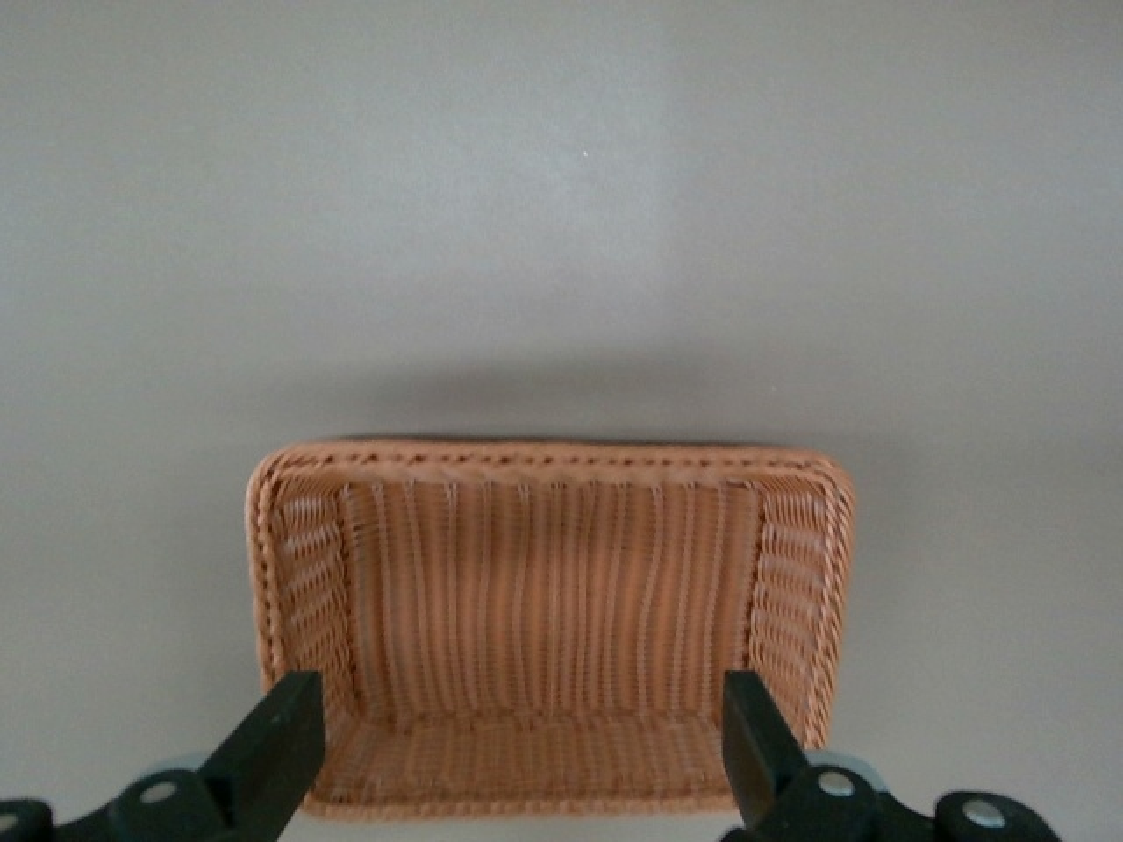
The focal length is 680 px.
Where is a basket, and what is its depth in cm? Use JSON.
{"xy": [546, 599], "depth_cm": 45.1}
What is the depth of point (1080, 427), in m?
0.451
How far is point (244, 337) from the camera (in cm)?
40.5
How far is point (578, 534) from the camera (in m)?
0.442
